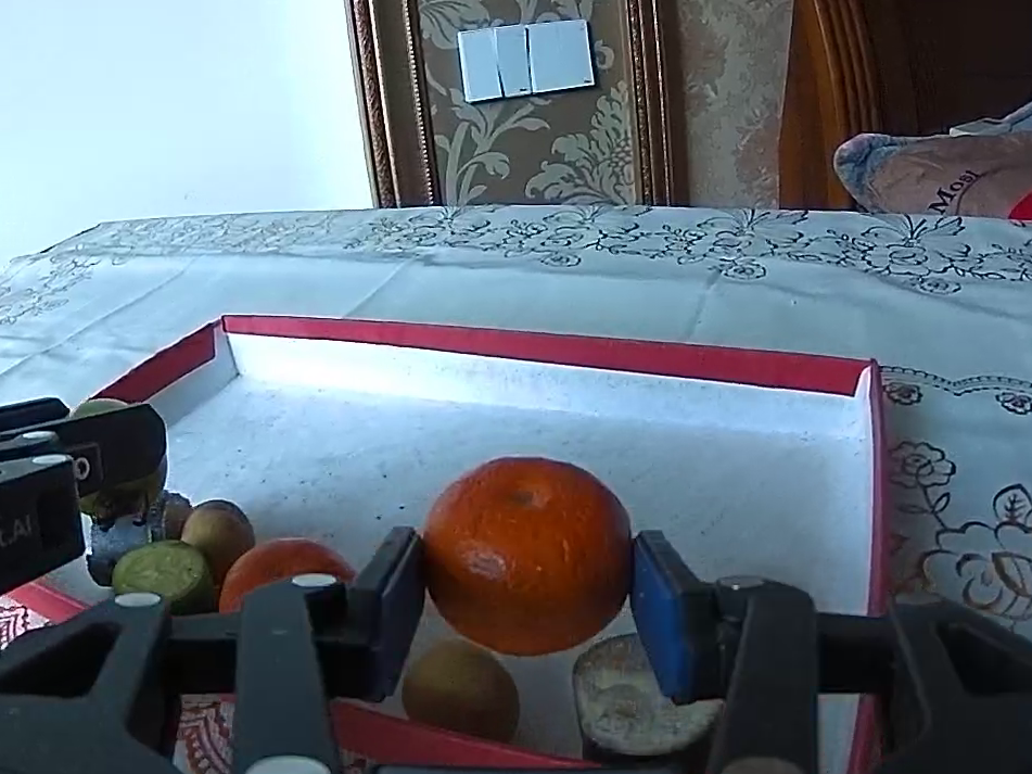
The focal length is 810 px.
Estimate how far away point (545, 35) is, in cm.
96.6
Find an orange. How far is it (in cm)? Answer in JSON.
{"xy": [527, 545], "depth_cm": 12.9}
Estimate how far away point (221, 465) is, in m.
0.333
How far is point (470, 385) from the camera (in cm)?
35.4
